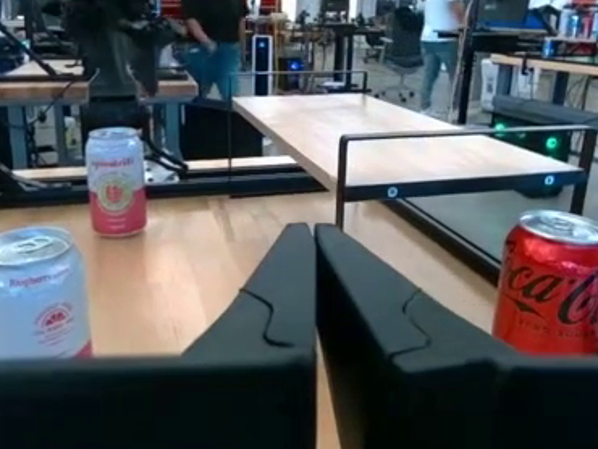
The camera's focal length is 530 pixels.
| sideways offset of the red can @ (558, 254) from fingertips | Right by 173 mm |
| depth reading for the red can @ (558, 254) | 322 mm |
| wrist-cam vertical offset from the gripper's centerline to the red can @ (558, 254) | Down by 110 mm |
